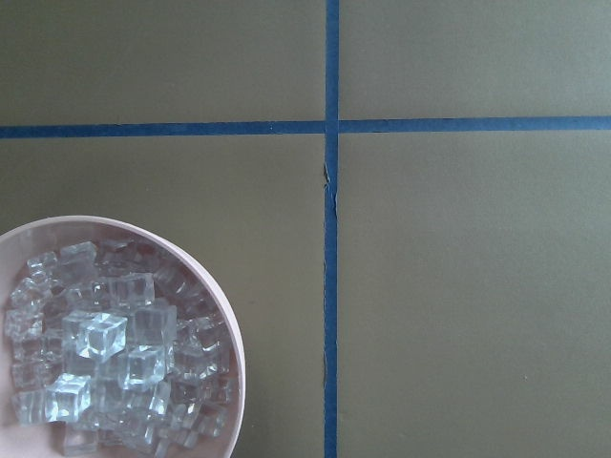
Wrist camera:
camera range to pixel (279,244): 35 cm
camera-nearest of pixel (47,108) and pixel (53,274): pixel (53,274)
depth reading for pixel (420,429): 35 cm
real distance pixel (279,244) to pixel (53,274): 16 cm
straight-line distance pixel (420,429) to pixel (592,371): 14 cm
